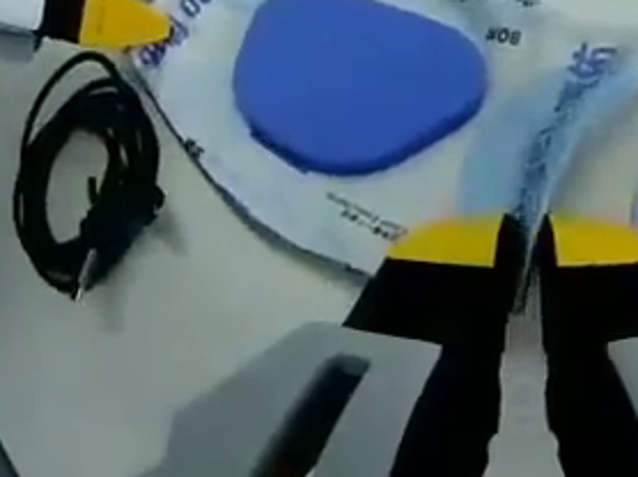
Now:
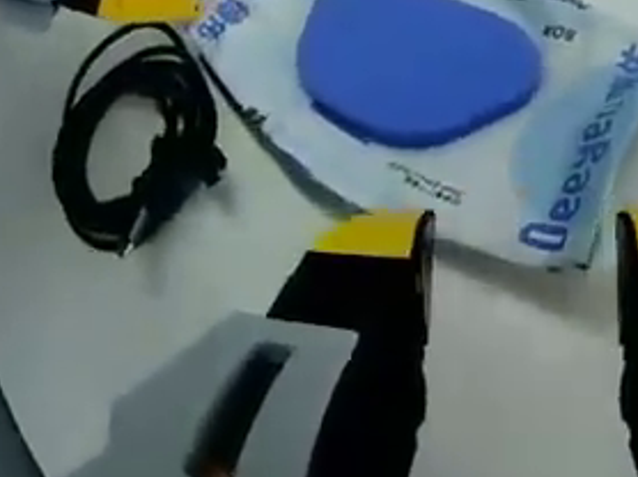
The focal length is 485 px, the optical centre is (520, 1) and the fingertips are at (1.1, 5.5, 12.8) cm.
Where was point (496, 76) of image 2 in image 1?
[438, 88]
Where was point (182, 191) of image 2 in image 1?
[127, 232]
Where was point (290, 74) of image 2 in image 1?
[228, 100]
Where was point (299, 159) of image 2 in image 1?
[235, 194]
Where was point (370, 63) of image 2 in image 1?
[305, 83]
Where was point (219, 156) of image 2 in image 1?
[158, 195]
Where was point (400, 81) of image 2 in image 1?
[336, 101]
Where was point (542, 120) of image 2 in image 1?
[488, 137]
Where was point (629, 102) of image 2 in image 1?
[577, 111]
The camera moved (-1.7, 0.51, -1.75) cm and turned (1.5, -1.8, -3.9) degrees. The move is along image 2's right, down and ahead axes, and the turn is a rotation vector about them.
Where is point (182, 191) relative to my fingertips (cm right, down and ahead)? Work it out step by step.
Match in image 1: (127, 232)
Lens distortion: too large to triangulate
Estimated depth ≈ 14.4 cm
Right of the camera ≈ -13.2 cm
Down from the camera ≈ 7.4 cm
Offset = (right, down, depth) − fingertips = (-13.2, 7.4, 14.4) − (1.1, 5.5, 12.8) = (-14.3, 1.9, 1.6) cm
Between the fingers? no
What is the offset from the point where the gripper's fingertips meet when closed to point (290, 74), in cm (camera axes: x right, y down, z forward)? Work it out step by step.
Match in image 1: (228, 100)
Lens distortion: too large to triangulate
Estimated depth ≈ 18.5 cm
Right of the camera ≈ -9.6 cm
Down from the camera ≈ 3.1 cm
Offset = (right, down, depth) − fingertips = (-9.6, 3.1, 18.5) − (1.1, 5.5, 12.8) = (-10.7, -2.4, 5.7) cm
Between the fingers? no
